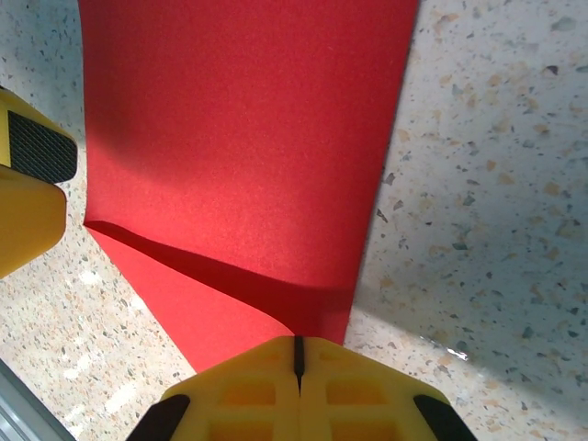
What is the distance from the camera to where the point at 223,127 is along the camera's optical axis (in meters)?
0.111

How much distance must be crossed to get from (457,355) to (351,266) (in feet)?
0.121

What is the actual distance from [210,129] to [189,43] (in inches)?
1.06

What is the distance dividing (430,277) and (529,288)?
0.022 meters

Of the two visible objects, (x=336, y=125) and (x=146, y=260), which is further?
(x=146, y=260)

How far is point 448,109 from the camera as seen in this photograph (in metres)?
0.084

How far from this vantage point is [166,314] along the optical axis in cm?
14.8

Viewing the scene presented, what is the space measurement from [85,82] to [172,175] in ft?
0.190

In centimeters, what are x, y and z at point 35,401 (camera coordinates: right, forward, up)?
(-18.7, 25.6, -12.8)

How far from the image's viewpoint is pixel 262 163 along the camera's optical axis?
0.350 ft

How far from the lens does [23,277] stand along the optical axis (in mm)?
208

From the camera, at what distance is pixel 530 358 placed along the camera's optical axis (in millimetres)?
88

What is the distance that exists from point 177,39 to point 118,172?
56 mm

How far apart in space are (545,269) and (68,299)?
210 millimetres

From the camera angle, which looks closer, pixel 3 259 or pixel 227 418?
pixel 227 418

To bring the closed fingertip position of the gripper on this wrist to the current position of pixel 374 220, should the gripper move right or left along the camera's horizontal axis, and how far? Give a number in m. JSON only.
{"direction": "right", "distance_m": 0.020}

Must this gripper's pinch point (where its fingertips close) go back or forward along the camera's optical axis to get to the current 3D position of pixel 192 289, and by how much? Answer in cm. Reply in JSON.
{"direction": "forward", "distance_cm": 4.2}

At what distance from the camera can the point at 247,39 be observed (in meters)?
0.102

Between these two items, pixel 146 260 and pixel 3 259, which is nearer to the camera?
pixel 3 259

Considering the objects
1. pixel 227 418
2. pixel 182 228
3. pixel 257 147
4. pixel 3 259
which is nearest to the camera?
pixel 227 418

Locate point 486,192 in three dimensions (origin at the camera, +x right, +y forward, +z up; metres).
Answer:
(0.045, 0.084, 0.007)

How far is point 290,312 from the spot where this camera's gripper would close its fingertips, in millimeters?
23

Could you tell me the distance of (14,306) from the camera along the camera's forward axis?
222 mm

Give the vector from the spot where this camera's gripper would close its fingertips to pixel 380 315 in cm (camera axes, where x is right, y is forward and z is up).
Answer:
(2.4, 1.2, 0.8)

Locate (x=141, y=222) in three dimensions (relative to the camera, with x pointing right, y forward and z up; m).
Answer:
(-0.060, 0.139, 0.001)

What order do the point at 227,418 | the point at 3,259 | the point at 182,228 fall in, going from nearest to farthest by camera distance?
the point at 227,418 < the point at 3,259 < the point at 182,228

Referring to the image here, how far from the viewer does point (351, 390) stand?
71 mm
